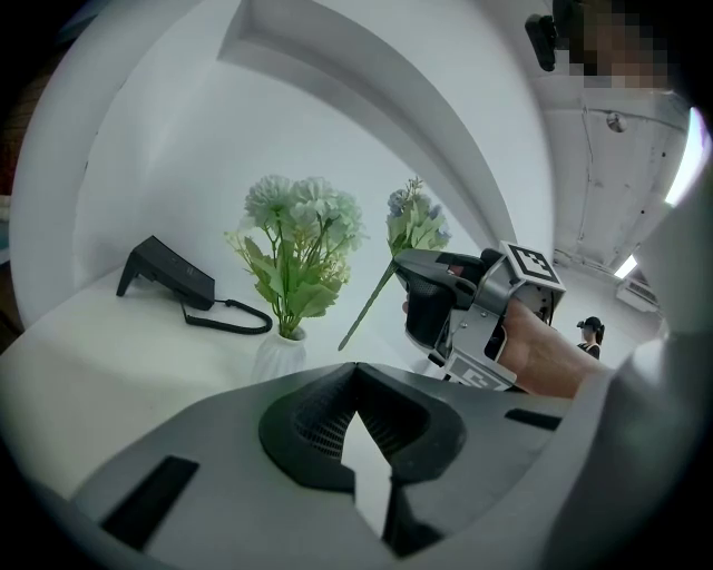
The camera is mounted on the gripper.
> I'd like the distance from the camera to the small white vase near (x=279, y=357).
155 millimeters
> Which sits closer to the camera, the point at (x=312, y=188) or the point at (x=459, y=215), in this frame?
the point at (x=312, y=188)
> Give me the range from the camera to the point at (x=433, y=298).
176 millimeters
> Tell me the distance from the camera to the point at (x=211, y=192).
289 millimeters
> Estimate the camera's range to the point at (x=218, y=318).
285 millimeters
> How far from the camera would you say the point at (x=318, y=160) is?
371 millimeters
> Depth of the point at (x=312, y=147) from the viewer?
352 millimeters
